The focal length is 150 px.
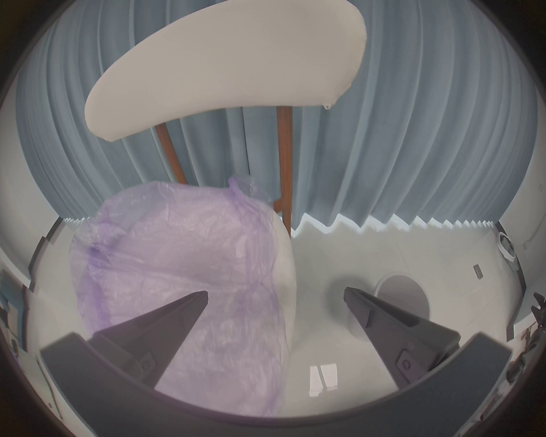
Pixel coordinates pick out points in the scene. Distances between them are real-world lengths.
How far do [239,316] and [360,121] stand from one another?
1.942 ft

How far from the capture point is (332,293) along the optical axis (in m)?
0.564

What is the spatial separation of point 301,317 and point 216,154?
0.720 m

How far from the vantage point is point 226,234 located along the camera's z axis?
0.223 meters

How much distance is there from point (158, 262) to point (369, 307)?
258 millimetres

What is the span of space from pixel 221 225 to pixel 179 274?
0.096 m

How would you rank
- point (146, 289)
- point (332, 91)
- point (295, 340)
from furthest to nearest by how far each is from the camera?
point (295, 340), point (146, 289), point (332, 91)

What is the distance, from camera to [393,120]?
0.375 m

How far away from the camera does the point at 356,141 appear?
439 mm

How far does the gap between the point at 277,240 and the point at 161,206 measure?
0.691 ft

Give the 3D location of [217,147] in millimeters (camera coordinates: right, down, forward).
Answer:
(-212, -271, 513)

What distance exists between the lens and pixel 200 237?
0.218 meters

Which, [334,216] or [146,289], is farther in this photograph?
[334,216]

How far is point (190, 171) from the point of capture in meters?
0.534

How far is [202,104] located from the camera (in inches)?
7.56

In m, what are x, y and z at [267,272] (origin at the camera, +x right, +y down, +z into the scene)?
(-0.006, 0.071, 0.190)

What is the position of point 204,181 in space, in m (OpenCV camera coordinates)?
(-0.290, -0.159, 0.587)

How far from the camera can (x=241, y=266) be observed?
195 mm

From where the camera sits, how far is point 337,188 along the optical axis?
0.606 meters

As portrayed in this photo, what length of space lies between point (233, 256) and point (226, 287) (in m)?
0.045

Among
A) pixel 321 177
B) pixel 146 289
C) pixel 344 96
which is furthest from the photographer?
pixel 321 177

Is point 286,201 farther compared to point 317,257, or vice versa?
point 317,257

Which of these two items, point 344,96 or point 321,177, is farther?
point 321,177
